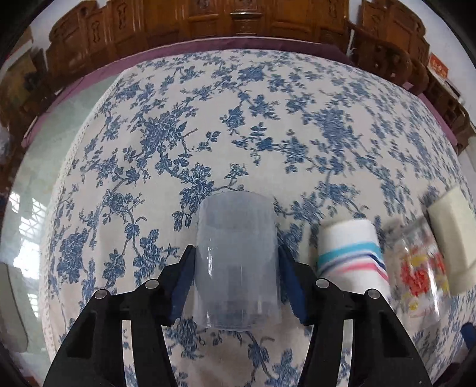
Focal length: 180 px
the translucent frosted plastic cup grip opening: 5.0 cm
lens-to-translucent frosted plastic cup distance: 9.8 cm
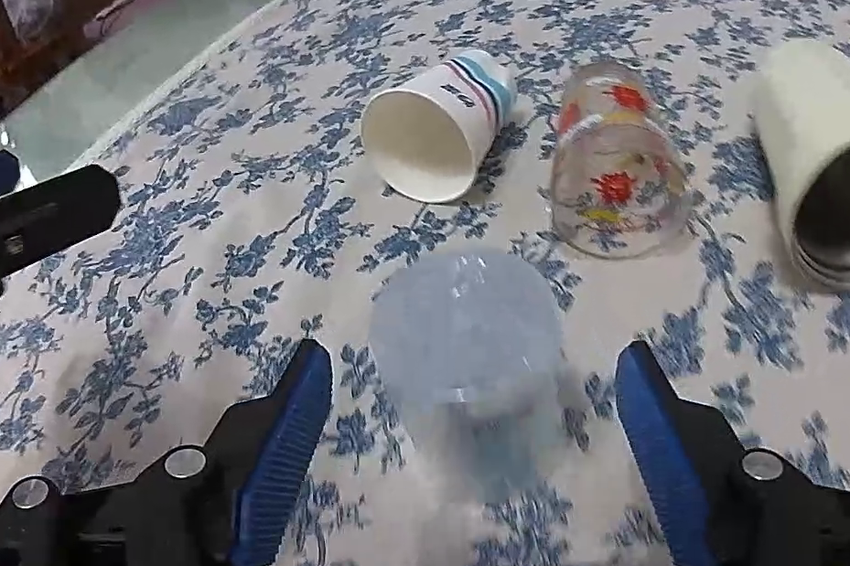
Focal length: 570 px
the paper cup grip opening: 6.6 cm
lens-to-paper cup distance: 29.9 cm
